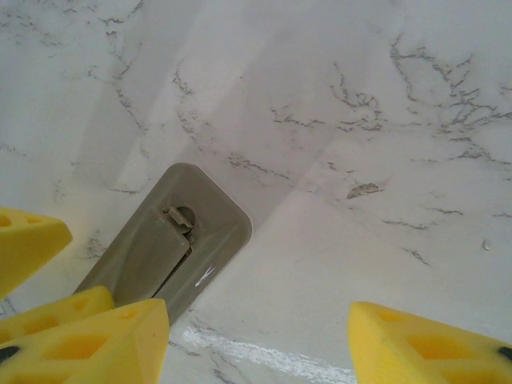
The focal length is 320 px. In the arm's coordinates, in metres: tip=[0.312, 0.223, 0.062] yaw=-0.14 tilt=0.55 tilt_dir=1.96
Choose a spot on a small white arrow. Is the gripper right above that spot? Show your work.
Small white arrow: pixel (206, 275)
Going straight down, the gripper lands at: (291, 279)
Offset right in the image ≈ -0.033 m
Offset up in the image ≈ 0.003 m
Image right, in the arm's axes = (cos(yaw), sin(yaw)) = (cos(-0.14), sin(-0.14)) = (0.990, -0.140)
Image up, in the arm's axes = (-sin(yaw), cos(yaw)) = (0.140, 0.990)
Move = offset right × image right + offset up × image up = -0.033 × (0.990, -0.140) + 0.003 × (0.140, 0.990) = (-0.032, 0.008) m
New position = tip + move = (0.312, 0.223) + (-0.032, 0.008) = (0.280, 0.231) m
Length of the move = √((-0.032)² + 0.008²) = 0.033 m
Lined up (within 0.02 m)? 0.033 ≥ 0.02, so no
